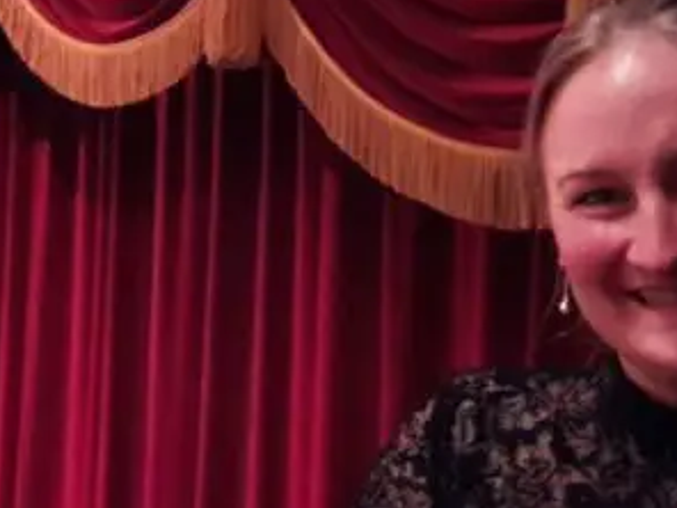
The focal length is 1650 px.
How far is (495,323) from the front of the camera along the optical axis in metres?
2.00

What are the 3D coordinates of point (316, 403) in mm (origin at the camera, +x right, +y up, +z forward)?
(-28, -193, 2135)

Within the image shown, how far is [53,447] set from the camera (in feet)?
8.47

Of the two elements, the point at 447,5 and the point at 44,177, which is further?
the point at 44,177

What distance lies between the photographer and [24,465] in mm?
2583

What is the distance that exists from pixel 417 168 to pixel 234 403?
1.98ft

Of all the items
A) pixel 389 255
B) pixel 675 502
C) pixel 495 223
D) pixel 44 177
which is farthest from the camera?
pixel 44 177

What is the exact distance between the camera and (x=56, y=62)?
2193 millimetres

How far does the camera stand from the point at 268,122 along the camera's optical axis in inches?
88.1

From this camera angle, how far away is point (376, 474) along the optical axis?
4.02ft

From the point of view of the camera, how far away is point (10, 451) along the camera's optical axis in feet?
8.69

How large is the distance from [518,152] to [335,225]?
1.46 ft

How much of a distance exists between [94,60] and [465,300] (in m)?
0.58

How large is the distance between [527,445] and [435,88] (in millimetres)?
694

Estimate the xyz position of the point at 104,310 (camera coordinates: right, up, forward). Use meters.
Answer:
(-0.35, -0.08, 2.47)

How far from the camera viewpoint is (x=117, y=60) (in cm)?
211

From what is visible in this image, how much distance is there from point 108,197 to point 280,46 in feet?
2.09

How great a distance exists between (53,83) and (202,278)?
0.35m

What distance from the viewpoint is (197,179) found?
7.72 feet

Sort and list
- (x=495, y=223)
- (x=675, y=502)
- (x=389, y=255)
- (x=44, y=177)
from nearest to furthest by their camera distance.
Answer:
(x=675, y=502) → (x=495, y=223) → (x=389, y=255) → (x=44, y=177)

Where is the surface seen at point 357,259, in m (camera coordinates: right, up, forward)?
(0.02, -0.01, 2.15)

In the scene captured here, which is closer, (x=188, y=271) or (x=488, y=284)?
(x=488, y=284)

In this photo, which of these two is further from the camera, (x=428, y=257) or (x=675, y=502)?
(x=428, y=257)
